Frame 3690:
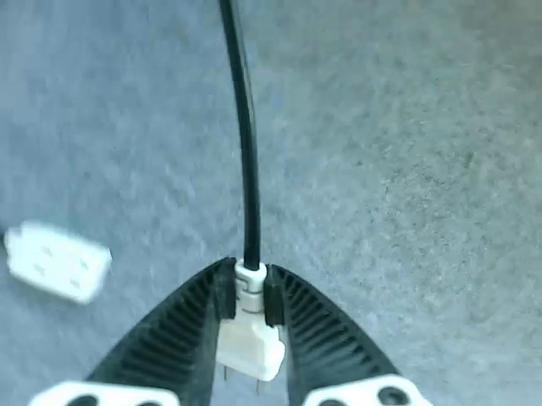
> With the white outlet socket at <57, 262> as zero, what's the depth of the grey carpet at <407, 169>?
about 0.043 m
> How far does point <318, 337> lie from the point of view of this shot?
about 0.095 m
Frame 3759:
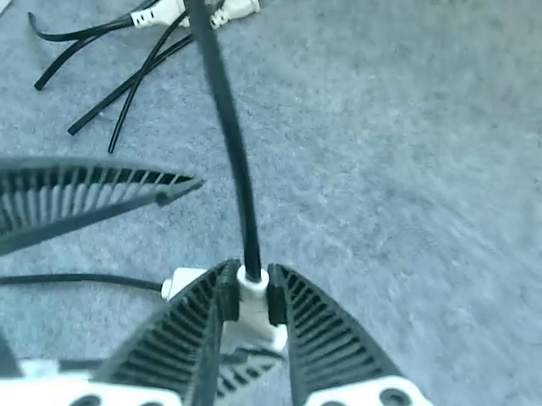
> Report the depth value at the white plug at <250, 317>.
about 0.132 m
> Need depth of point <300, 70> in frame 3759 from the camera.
about 0.261 m
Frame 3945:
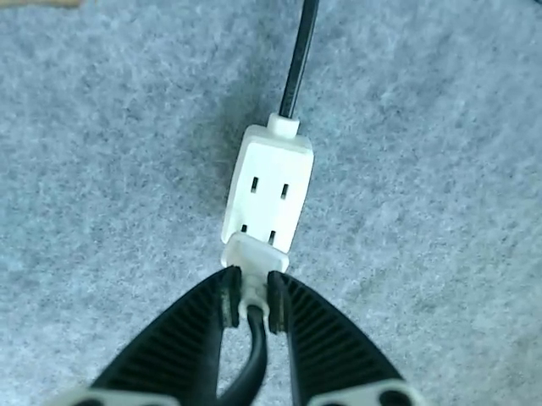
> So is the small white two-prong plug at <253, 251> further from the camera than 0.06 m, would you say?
yes
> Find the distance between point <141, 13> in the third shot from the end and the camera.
about 0.239 m
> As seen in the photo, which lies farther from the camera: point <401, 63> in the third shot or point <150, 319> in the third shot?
point <150, 319> in the third shot
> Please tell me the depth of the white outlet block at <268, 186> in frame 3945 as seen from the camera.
about 0.145 m
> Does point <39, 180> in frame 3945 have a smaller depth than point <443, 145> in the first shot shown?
yes
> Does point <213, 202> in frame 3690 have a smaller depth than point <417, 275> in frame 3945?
no
